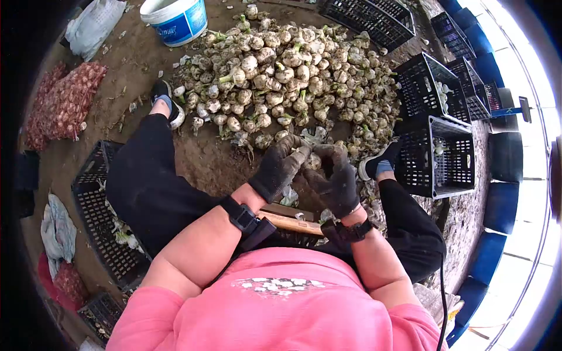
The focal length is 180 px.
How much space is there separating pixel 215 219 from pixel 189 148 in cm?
41.3

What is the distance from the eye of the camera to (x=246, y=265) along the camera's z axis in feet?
0.897

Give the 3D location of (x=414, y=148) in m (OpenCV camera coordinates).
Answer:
(0.497, -0.129, 0.583)

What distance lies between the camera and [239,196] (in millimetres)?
275

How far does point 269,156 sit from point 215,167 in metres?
0.360

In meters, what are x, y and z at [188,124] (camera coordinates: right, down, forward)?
(-0.354, -0.200, 0.539)

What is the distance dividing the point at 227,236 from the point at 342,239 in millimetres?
224

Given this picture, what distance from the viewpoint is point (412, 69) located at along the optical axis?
53.3cm

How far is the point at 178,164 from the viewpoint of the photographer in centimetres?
55.3

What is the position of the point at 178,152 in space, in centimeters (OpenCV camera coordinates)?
(-39.3, -10.4, 54.8)

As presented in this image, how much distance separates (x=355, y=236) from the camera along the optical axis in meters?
0.313

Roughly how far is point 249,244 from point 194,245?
0.100 meters

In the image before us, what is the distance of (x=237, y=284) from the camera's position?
0.620 ft

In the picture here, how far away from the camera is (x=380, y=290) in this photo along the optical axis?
267 millimetres

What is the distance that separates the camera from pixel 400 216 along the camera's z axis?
1.411 ft

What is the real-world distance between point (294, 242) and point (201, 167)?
1.288ft

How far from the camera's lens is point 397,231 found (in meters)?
0.413
